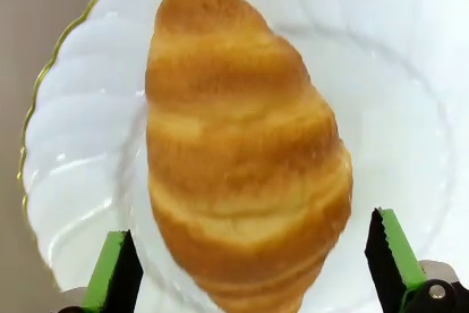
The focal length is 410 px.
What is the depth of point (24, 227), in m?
0.176
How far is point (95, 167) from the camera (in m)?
0.153
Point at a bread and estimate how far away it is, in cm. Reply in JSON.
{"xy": [241, 157], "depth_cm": 11.2}
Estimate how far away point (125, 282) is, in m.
0.118
